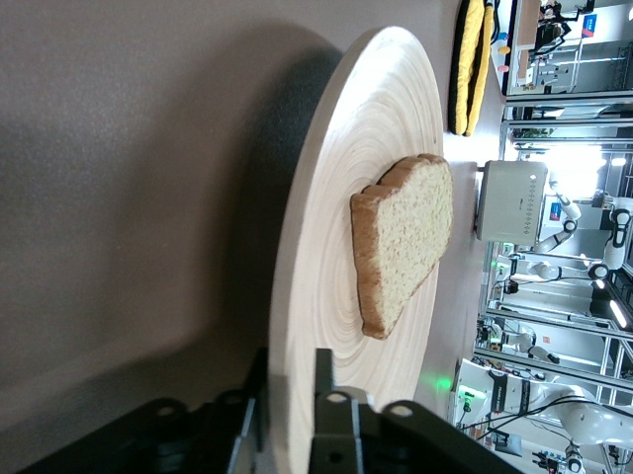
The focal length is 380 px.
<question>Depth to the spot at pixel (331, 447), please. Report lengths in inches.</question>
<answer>3.5 inches.</answer>
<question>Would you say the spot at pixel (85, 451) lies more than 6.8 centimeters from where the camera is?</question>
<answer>Yes.</answer>
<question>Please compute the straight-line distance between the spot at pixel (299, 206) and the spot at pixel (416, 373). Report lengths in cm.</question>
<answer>29.7 centimeters.</answer>
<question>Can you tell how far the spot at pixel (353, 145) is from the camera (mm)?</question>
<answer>219 millimeters.</answer>
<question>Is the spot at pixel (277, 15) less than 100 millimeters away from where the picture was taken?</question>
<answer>No.</answer>
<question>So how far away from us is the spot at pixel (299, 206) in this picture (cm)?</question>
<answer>13.4 centimeters.</answer>
